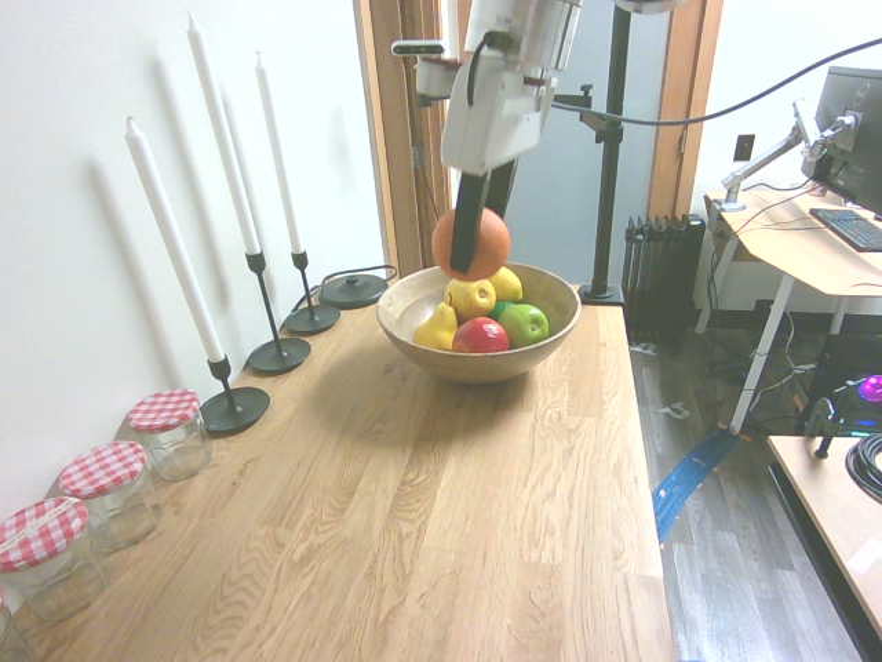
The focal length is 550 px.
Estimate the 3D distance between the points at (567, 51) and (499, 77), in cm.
9.2
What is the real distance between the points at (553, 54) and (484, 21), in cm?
6.0
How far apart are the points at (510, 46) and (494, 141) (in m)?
0.074
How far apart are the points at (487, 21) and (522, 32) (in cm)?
3.0
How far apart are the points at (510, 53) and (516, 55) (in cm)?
0.5
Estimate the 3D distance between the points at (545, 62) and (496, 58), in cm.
4.5
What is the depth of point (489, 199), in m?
0.553
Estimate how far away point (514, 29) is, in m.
0.417
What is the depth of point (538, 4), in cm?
40.8
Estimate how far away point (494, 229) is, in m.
0.564
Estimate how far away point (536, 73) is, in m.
0.449
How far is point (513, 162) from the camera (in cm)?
53.2
